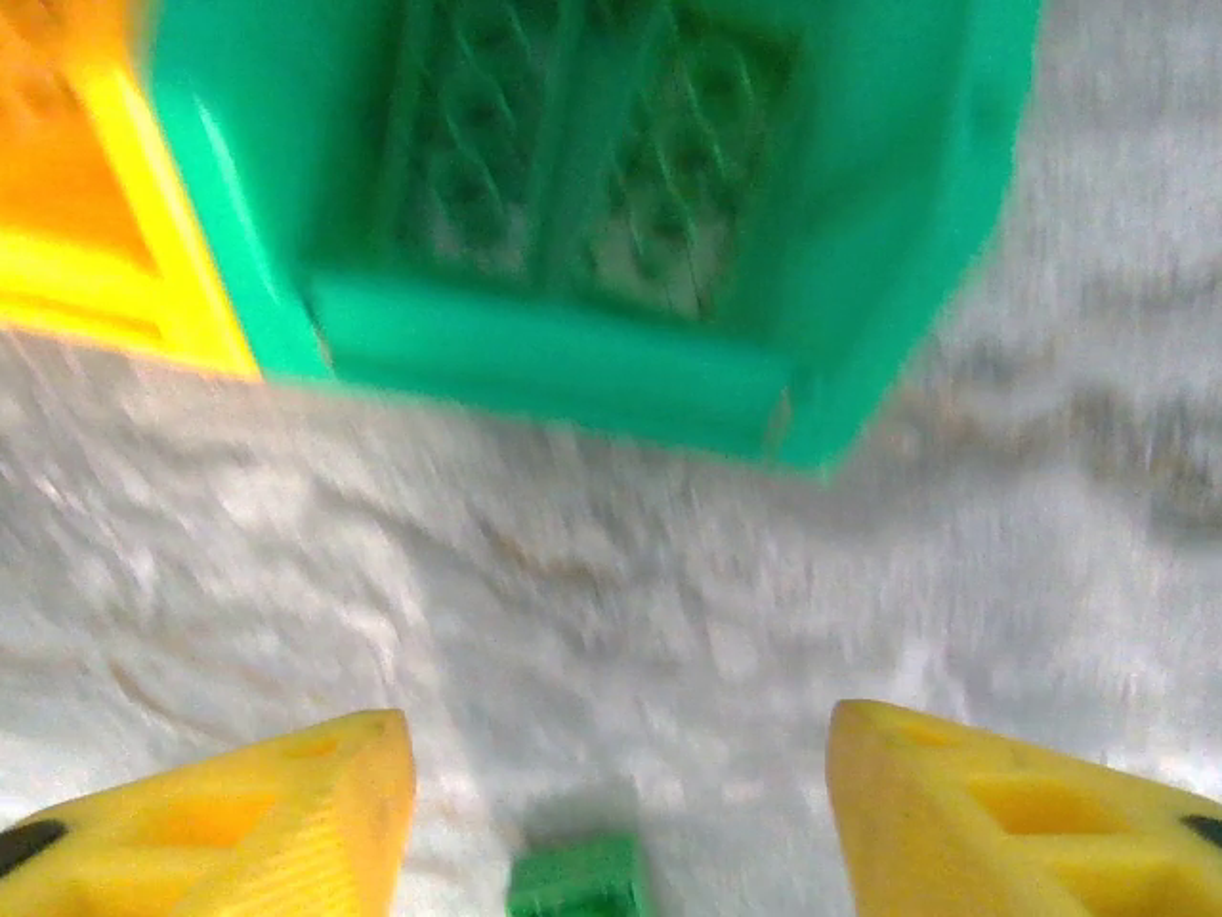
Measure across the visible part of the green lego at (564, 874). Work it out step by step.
True size ≈ 3.3 cm
Endpoints: (512, 874), (646, 874)
Size in the image = 646 - 512 = 134 px
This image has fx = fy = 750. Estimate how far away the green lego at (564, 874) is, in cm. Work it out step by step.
Depth = focal length × true size / size in the image = 750 × 3.3 / 134 = 18.5 cm
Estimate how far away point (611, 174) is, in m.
0.165
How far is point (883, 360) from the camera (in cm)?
12.7
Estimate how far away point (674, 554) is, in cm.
18.8
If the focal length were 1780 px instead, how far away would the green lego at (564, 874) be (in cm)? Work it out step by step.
Depth = focal length × true size / size in the image = 1780 × 3.3 / 134 = 43.8 cm
